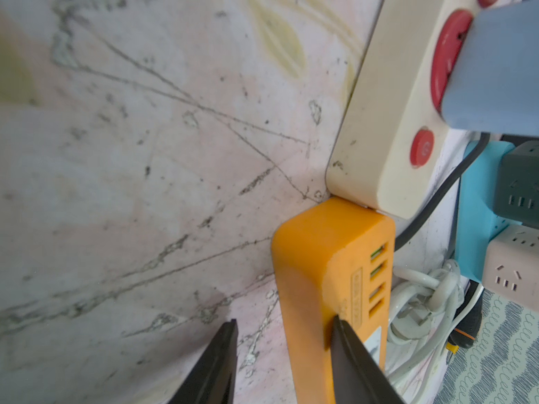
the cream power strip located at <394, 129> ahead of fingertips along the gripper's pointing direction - 3.3 centimetres
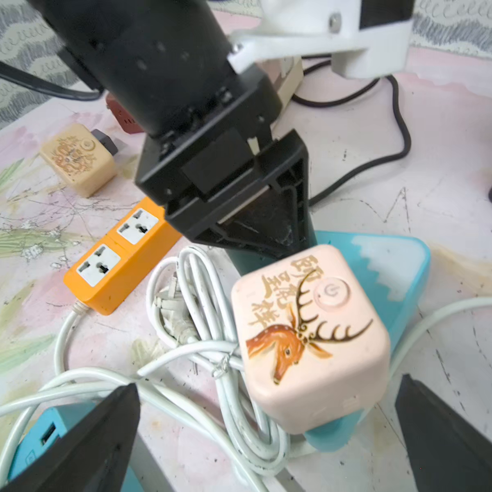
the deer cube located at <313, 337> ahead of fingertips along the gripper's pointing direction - 1.4 centimetres
